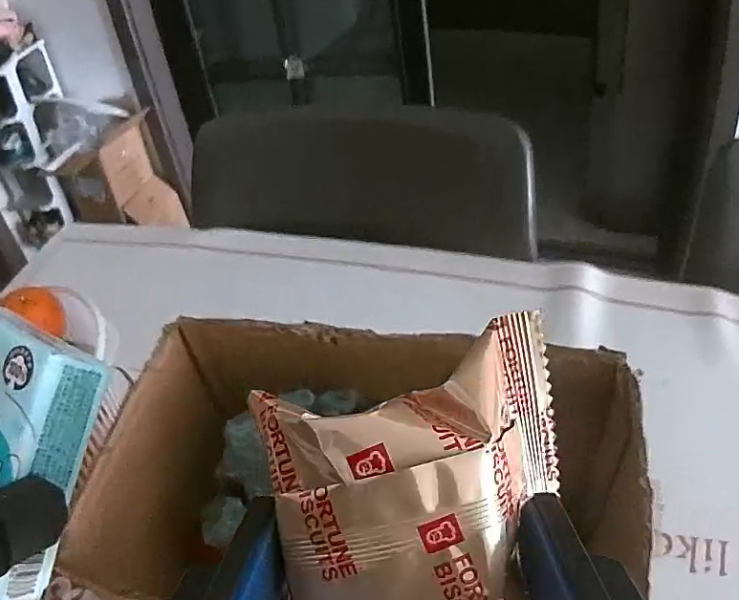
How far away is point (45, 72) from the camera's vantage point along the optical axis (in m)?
1.531

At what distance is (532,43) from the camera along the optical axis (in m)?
2.874

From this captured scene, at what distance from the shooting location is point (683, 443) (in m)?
0.365

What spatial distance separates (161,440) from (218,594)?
222 mm

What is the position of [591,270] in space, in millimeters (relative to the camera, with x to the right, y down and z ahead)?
(197, -29, 500)

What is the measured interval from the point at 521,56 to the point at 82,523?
9.837 ft

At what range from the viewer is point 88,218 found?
1.734 m

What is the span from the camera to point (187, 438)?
0.314m

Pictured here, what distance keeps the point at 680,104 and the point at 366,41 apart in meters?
0.808

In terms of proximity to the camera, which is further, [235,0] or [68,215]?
[68,215]

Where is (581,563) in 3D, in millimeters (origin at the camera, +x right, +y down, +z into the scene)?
(36, 44, 88)

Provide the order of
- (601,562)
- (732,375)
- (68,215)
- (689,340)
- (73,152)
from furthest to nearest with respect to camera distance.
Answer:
(68,215) → (73,152) → (689,340) → (732,375) → (601,562)

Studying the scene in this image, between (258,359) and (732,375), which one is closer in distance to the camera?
(258,359)

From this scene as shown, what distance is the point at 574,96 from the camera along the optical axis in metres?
2.387

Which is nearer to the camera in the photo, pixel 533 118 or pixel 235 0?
pixel 235 0

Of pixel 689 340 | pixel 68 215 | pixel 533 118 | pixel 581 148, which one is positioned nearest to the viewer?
pixel 689 340

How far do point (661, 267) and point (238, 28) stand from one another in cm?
134.7

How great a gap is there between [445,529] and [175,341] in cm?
23.7

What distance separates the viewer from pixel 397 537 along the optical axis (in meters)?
0.096

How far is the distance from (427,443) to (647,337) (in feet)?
1.324

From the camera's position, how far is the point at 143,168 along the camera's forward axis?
1691 millimetres

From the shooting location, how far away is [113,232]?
68.5 cm

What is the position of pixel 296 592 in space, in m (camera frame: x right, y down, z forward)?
(-0.014, 0.055, 0.101)
